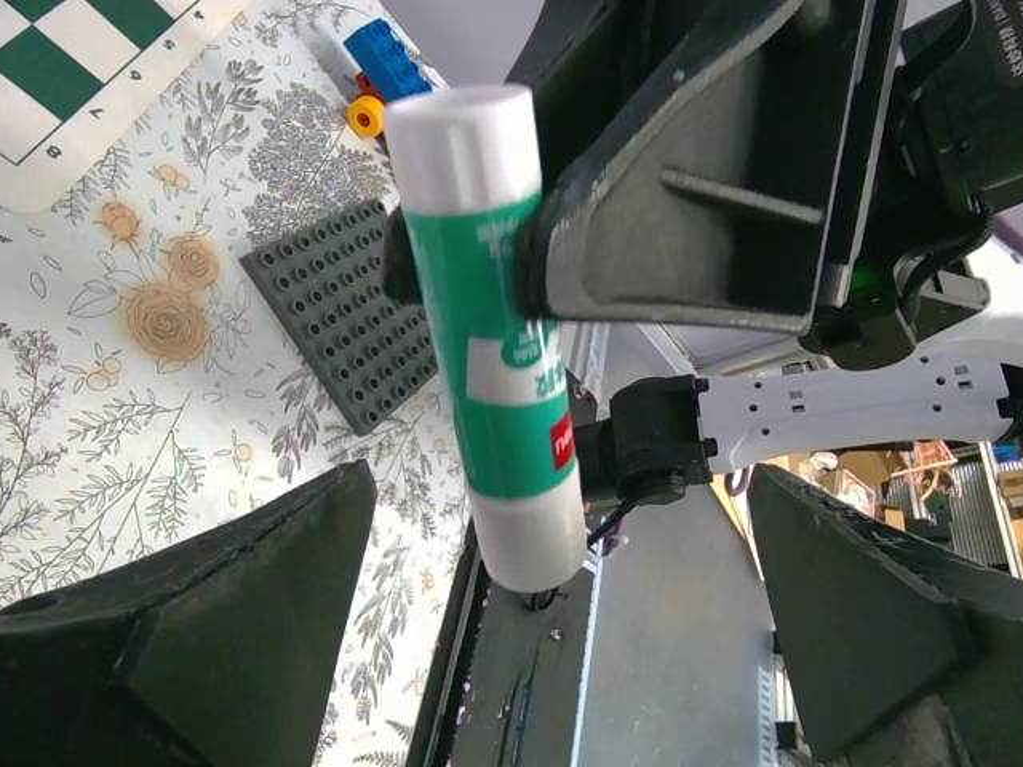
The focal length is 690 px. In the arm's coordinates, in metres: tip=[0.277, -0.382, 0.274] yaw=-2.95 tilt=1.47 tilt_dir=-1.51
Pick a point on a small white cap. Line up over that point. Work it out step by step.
Small white cap: pixel (461, 139)
Spot straight below the gripper: (73, 623)
Gap right in the picture ≈ -0.072 m, after correcting for the viewing angle (in raw pixels, the point is right of the landing spot)
Gap up in the picture ≈ 0.008 m
Picture right, in the arm's axes = (cos(yaw), sin(yaw)) = (cos(-2.95), sin(-2.95)) = (-0.982, -0.190)
Picture up, in the arm's axes = (-sin(yaw), cos(yaw)) = (0.190, -0.982)
Move = gap right × picture right + gap up × picture up = -0.072 × (-0.982, -0.190) + 0.008 × (0.190, -0.982) = (0.072, 0.006) m
Goal = tip + move = (0.277, -0.382) + (0.072, 0.006) = (0.349, -0.376) m
Distance to move = √(0.072² + 0.006²) = 0.072 m
Already lined up (within 0.02 m)? 0.072 ≥ 0.02, so no
